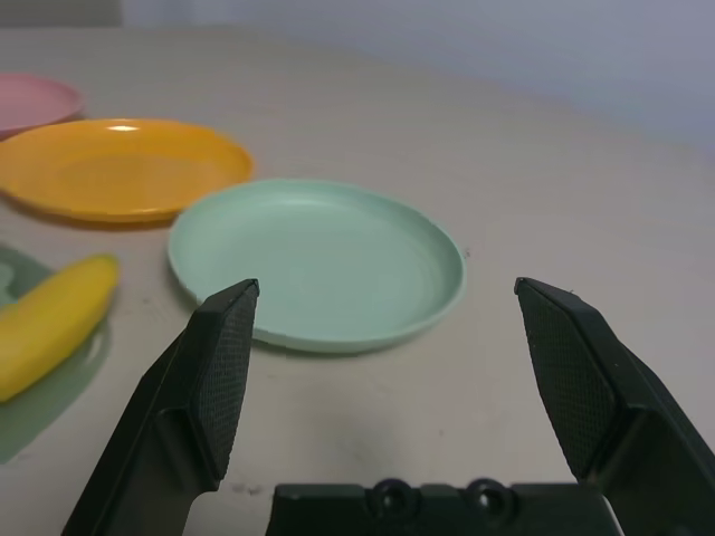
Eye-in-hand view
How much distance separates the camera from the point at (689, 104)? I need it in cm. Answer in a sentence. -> Looking through the camera, the point at (689, 104) is about 66.9 centimetres away.
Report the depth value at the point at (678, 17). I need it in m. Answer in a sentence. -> Looking through the camera, the point at (678, 17) is about 0.643 metres away.
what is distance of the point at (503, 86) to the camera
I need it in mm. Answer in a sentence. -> Relative to the camera, the point at (503, 86) sits at a depth of 799 millimetres.
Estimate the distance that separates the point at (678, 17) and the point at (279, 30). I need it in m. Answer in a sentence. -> The direct distance between the point at (678, 17) and the point at (279, 30) works out to 0.707 metres.
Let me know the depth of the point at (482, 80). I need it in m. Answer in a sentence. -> In camera coordinates, the point at (482, 80) has a depth of 0.800 metres.
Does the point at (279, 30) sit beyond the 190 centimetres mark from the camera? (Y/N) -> N
